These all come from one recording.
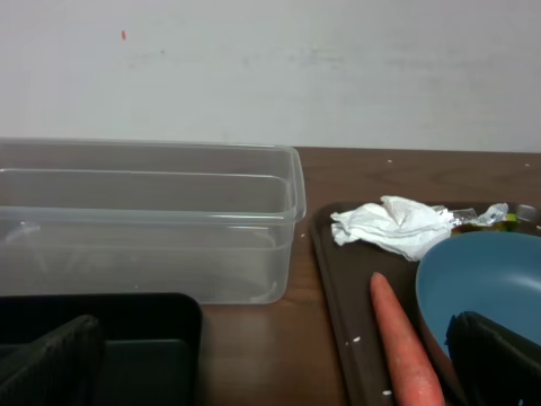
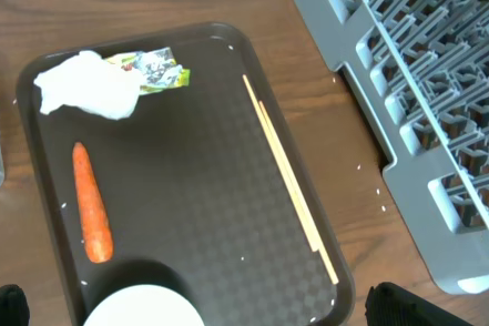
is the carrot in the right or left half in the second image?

left

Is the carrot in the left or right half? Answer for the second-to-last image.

right

